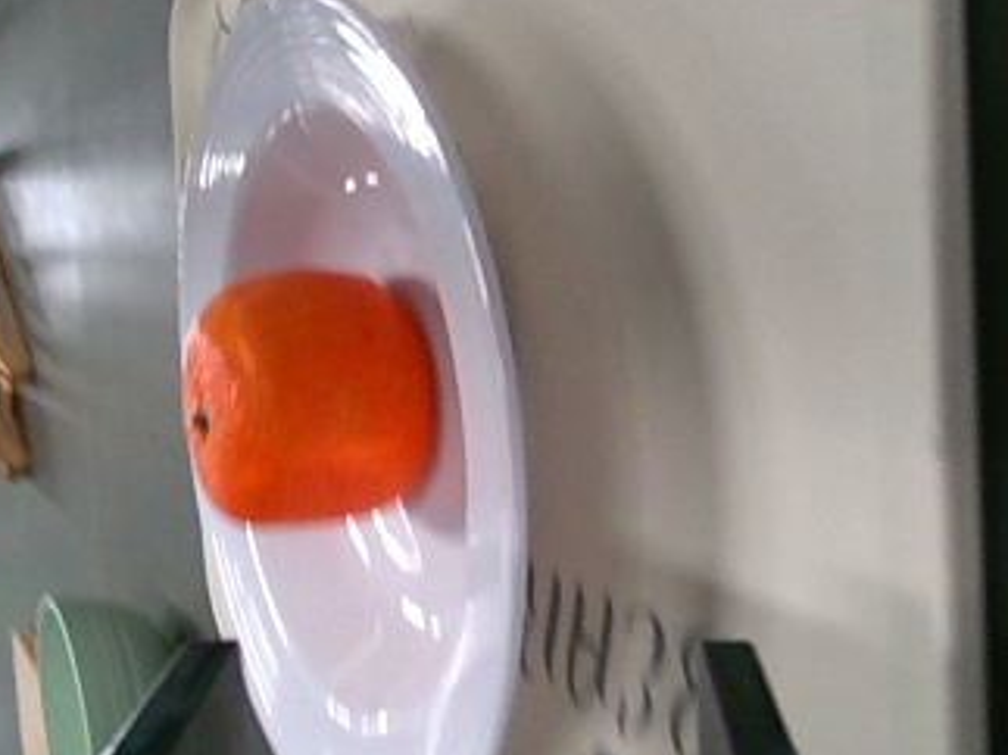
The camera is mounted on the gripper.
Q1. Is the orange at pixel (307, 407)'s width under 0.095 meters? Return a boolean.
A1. true

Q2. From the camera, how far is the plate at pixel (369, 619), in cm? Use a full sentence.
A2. Relative to the camera, the plate at pixel (369, 619) sits at a depth of 34.5 centimeters.

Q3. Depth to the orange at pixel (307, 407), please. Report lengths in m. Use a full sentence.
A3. The orange at pixel (307, 407) sits 0.291 meters from the camera.

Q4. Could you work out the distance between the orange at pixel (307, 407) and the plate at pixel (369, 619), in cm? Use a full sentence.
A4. Measured in 3D, the distance from the orange at pixel (307, 407) to the plate at pixel (369, 619) is 8.6 centimeters.

